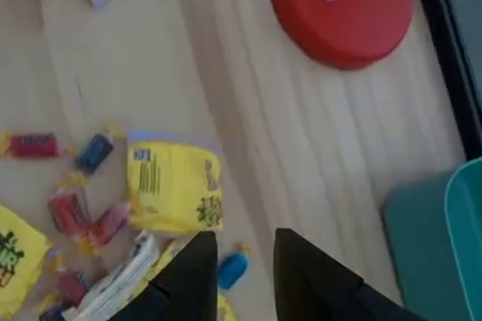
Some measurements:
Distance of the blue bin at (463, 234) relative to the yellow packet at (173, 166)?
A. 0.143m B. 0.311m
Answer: B
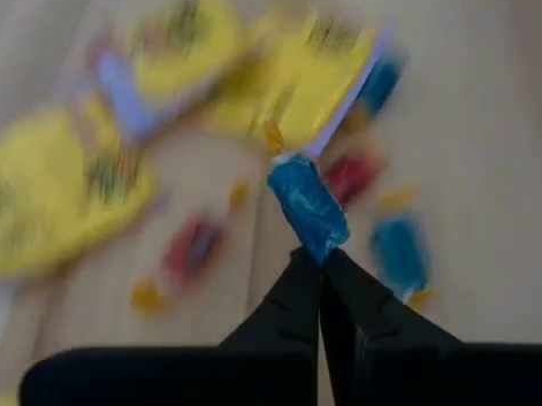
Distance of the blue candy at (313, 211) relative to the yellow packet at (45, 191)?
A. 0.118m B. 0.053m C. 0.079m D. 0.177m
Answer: A
